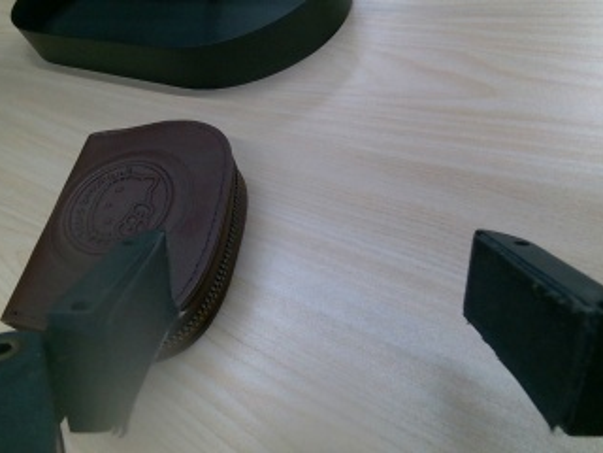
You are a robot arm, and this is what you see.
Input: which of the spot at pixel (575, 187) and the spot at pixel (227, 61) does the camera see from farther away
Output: The spot at pixel (227, 61)
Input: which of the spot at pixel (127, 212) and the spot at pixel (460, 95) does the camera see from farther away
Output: The spot at pixel (460, 95)
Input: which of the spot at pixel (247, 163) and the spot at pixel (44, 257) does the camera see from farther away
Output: The spot at pixel (247, 163)
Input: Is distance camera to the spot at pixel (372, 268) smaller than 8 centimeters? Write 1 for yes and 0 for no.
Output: 0
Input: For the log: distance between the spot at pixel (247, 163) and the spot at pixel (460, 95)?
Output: ~10.9 centimeters
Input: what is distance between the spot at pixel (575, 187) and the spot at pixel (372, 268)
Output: ~8.4 centimeters
